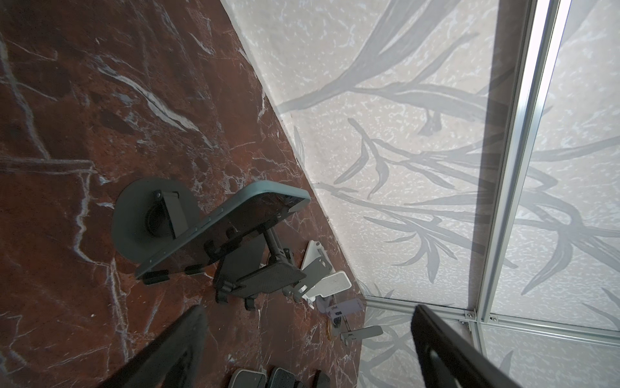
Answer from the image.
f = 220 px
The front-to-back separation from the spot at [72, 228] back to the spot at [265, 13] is 18 centimeters.
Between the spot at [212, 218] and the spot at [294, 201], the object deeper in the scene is the spot at [294, 201].
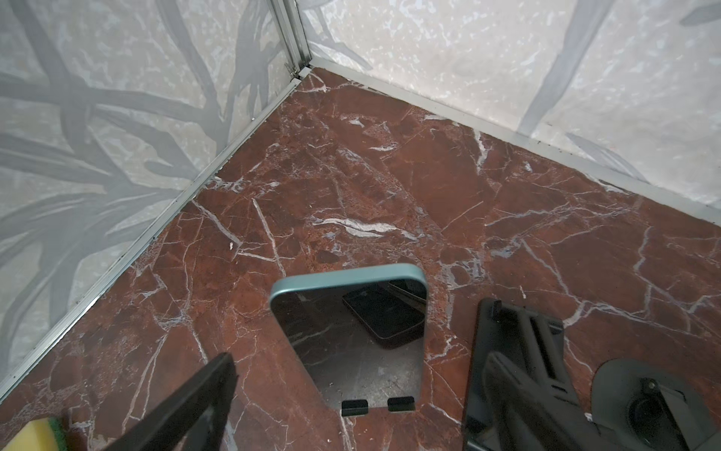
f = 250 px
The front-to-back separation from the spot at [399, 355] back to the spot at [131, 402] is 11 centimeters.
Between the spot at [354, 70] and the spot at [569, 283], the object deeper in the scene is the spot at [354, 70].
